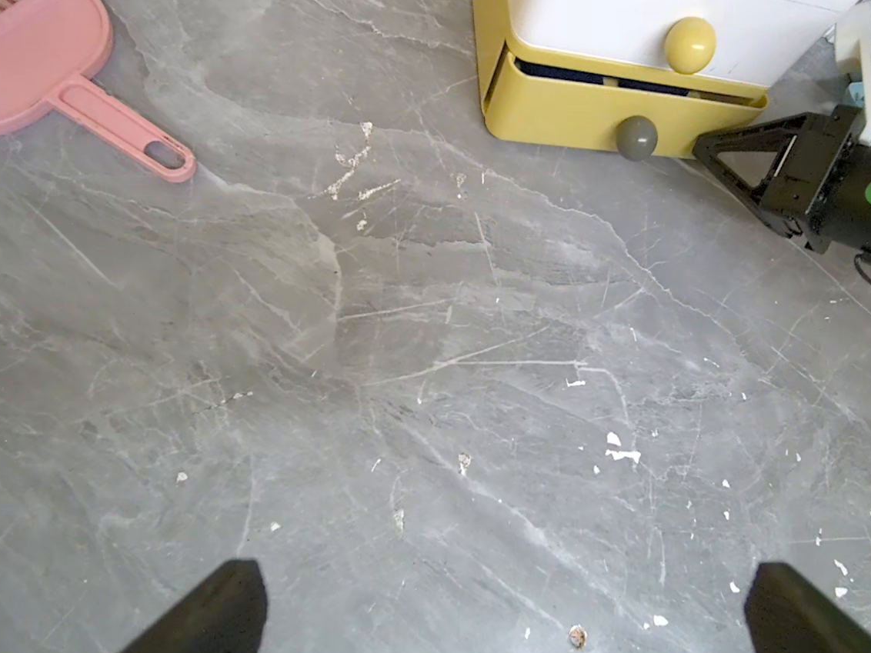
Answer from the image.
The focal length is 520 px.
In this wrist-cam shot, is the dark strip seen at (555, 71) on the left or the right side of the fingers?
Right
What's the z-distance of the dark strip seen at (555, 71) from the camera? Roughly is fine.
Approximately 342 millimeters
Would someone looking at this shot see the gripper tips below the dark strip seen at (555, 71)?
Yes
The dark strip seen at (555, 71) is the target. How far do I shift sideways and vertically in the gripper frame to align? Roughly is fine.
Right: 38 millimeters and up: 59 millimeters
